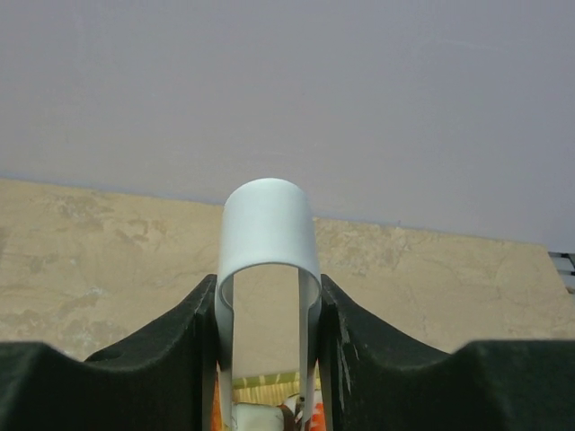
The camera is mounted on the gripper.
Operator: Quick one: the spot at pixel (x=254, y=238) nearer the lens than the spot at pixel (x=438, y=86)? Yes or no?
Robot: yes
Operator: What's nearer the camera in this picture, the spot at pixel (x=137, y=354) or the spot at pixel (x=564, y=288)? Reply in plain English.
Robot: Going with the spot at pixel (x=137, y=354).
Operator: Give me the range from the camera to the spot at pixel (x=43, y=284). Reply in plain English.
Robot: It's 15.2 inches away.
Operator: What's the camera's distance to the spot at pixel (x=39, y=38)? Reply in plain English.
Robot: Roughly 13.8 inches.
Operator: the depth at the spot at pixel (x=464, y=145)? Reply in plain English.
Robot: About 16.8 inches from the camera.
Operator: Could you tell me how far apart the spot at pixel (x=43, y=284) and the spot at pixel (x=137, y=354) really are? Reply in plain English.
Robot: Close to 15.1 inches.
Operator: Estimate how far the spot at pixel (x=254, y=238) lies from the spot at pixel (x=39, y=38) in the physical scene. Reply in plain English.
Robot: Somewhere around 14.4 inches.
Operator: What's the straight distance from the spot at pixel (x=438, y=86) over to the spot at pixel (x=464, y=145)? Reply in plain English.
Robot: My estimate is 3.3 inches.
